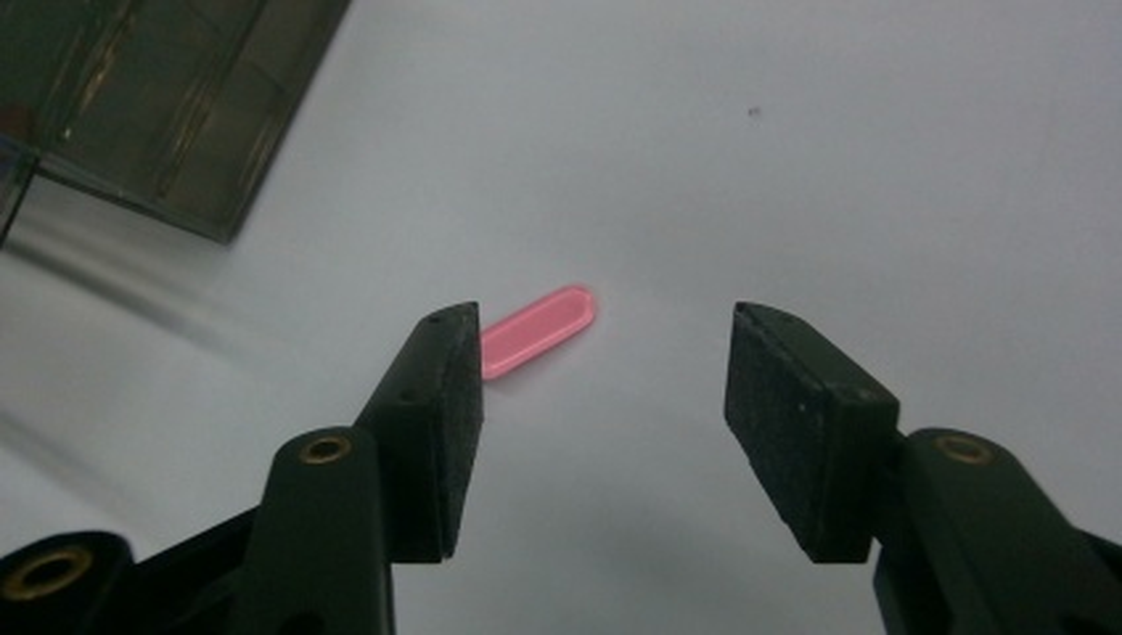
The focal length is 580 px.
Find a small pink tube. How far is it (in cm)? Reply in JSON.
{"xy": [559, 316], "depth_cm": 18.4}
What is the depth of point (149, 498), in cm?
21.1
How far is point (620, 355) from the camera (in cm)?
18.2
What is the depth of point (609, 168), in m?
0.197
